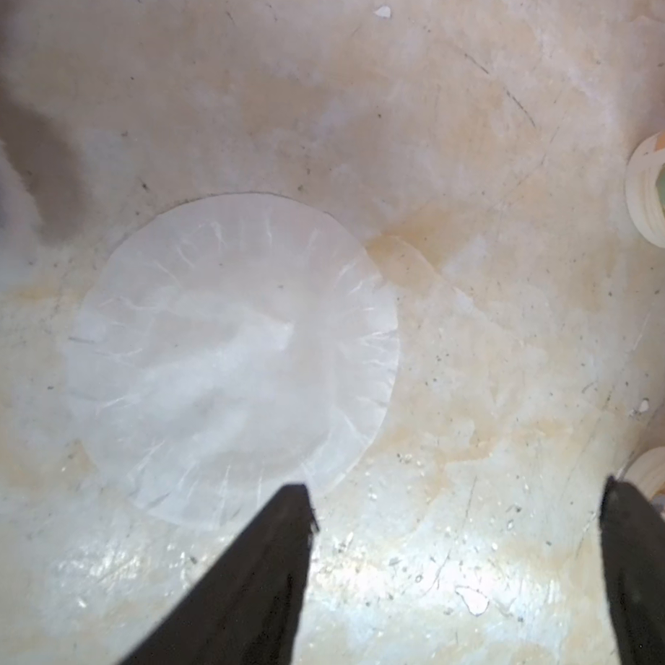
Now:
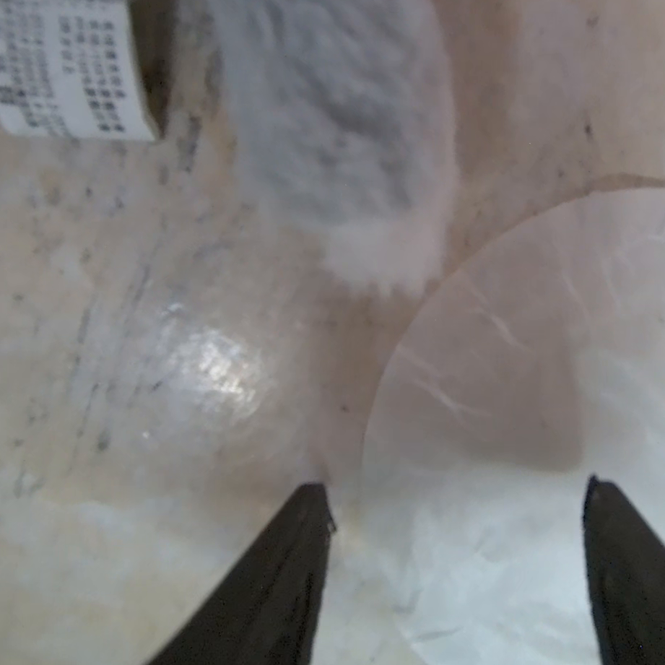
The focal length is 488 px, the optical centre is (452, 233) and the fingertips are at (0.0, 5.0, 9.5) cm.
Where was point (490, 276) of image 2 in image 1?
[114, 279]
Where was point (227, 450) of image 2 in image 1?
out of view
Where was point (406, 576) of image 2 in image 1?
[127, 470]
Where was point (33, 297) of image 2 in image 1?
out of view
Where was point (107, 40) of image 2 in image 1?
out of view
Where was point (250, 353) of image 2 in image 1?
out of view
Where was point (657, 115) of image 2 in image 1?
[183, 166]
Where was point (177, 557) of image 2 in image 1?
out of view
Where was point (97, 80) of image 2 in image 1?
out of view
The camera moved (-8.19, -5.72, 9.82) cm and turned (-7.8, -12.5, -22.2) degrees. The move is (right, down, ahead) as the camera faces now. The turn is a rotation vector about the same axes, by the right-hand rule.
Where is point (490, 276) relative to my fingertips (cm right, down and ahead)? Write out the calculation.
In image 1: (114, 279)
Lens distortion: small
Corrected for the turn = (114, 279) rotated by (7.8, 12.5, 22.2) degrees = (266, 113)
Disparity in x = 266 - 490 = -224 px
Pixels from centre = 266 - 452 = -186 px
Depth = (focal length * move right - pixels from centre * move ahead) / disparity = (488 * (-8.19) - (-186) * 9.82) / (-224) = (-3996.72 - (-1826.52)) / (-224) = -2170.2 / (-224) = 9.7 cm
Right of the camera = (x - centre x) * depth / focal length = (490 - 452) * 9.7 / 488 = 0.8 cm
Down from the camera = (y - centre y) * depth / focal length = (276 - 233) * 9.7 / 488 = 0.9 cm
From the fingertips = (right, down, depth) - fingertips = (0.8, 0.9, 9.7) - (0.0, 5.0, 9.5) = (0.8, -4.1, 0.2) cm
Would the fingertips close on that exact spot? no
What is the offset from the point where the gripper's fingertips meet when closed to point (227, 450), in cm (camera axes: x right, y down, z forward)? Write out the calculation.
In image 1: out of view, so can't triangulate
Depth by eye ~ 9.8 cm
Right of the camera ~ -4.5 cm
Down from the camera ~ 4.1 cm
From the fingertips = (right, down, depth) - fingertips = (-4.5, 4.1, 9.8) - (0.0, 5.0, 9.5) = (-4.5, -0.9, 0.3) cm
Would the fingertips close on that exact spot? maybe
